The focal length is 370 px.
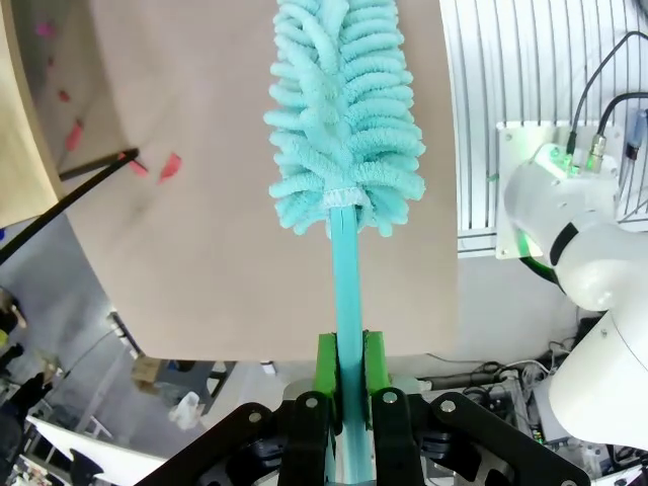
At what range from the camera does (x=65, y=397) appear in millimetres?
2970

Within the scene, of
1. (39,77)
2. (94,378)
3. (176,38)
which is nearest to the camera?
(176,38)

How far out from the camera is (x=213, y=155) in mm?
429

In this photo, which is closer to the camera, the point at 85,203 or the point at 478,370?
the point at 85,203

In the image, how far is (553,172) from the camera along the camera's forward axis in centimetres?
45.3

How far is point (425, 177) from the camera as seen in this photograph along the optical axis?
1.365ft

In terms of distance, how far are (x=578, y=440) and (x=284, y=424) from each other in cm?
209.2

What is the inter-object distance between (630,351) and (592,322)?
175.1cm

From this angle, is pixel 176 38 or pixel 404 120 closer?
pixel 404 120

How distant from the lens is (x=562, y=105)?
45.9cm

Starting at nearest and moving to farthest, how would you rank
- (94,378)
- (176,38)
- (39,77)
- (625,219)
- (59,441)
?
(176,38)
(39,77)
(625,219)
(59,441)
(94,378)

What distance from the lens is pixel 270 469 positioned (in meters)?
0.10

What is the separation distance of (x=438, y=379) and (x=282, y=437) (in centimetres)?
201.7

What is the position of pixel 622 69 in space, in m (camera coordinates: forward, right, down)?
(0.400, 0.476, -0.291)

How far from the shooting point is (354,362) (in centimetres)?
13.4

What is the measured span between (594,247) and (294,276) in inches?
15.39

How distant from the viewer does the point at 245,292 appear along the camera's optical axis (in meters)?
0.54

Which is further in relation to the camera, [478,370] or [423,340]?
[478,370]

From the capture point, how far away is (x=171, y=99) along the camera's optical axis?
0.39m

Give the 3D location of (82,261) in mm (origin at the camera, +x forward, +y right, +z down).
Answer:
(1830, -1440, 72)

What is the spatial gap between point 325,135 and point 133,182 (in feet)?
1.43

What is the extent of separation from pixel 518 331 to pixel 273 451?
6.065 feet

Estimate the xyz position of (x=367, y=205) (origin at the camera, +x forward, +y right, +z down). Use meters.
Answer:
(0.134, 0.015, -0.016)
